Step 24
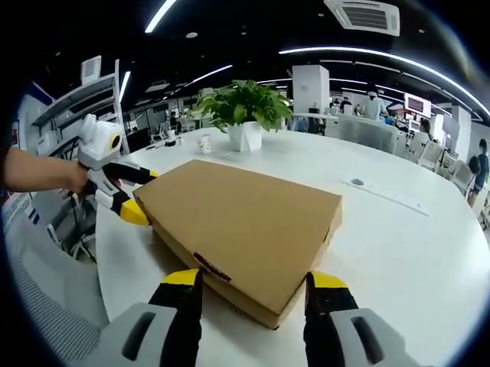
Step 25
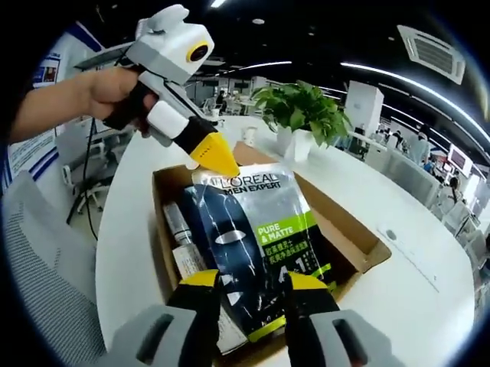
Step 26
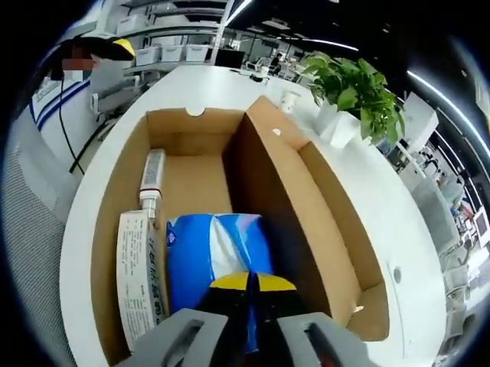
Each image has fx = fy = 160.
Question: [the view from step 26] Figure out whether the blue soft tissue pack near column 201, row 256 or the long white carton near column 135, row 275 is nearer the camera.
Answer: the long white carton

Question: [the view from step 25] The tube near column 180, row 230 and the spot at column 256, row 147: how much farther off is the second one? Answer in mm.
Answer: 453 millimeters

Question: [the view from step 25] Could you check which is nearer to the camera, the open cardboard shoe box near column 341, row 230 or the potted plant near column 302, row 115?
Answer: the open cardboard shoe box

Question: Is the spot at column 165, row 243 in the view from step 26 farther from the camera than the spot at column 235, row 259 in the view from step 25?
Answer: yes

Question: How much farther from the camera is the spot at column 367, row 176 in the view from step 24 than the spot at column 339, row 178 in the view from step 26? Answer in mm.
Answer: 65 millimeters

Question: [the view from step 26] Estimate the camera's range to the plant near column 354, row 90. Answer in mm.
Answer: 279 millimeters

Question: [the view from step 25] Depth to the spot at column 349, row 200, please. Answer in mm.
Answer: 411 millimeters

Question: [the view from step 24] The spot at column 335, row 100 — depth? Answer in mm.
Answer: 4943 millimeters

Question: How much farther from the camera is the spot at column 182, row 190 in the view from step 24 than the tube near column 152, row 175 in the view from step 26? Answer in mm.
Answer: 29 millimeters

